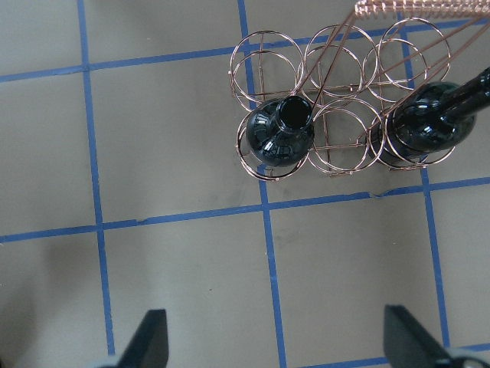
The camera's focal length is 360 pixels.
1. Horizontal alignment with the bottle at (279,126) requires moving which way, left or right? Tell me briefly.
Hmm, right.
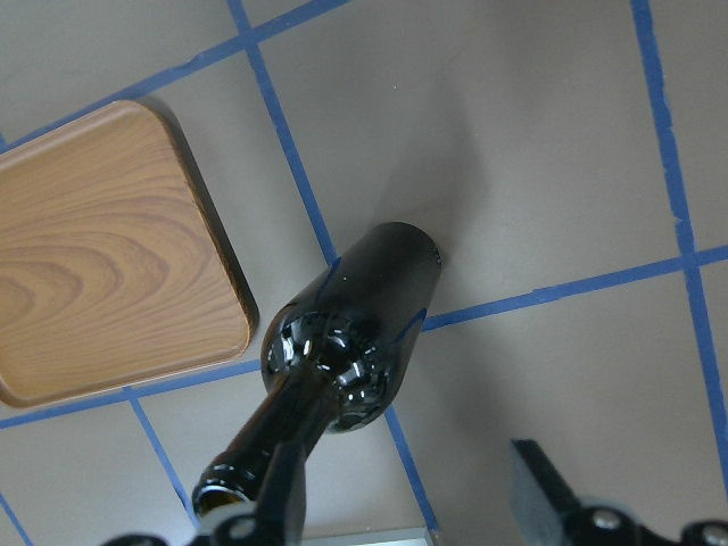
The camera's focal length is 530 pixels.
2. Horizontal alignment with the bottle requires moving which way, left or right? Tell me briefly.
Hmm, left.
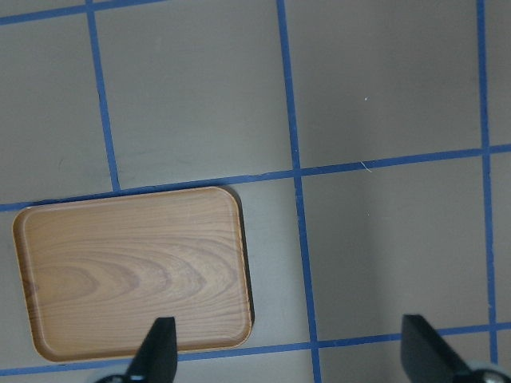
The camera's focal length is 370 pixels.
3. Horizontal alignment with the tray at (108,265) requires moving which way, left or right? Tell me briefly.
Hmm, left.
